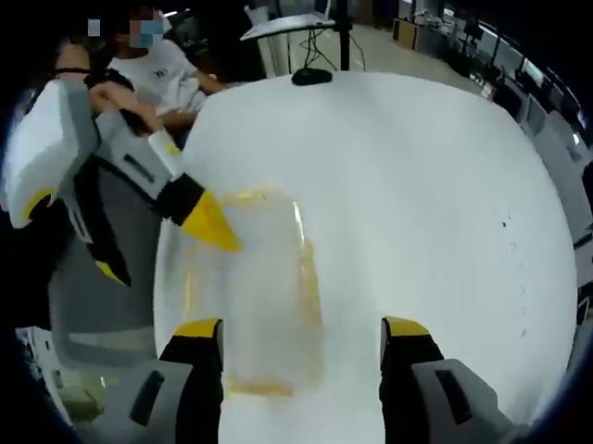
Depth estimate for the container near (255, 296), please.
approximately 216 mm
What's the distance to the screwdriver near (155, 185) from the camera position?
not in the image
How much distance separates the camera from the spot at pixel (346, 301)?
approximately 203 mm
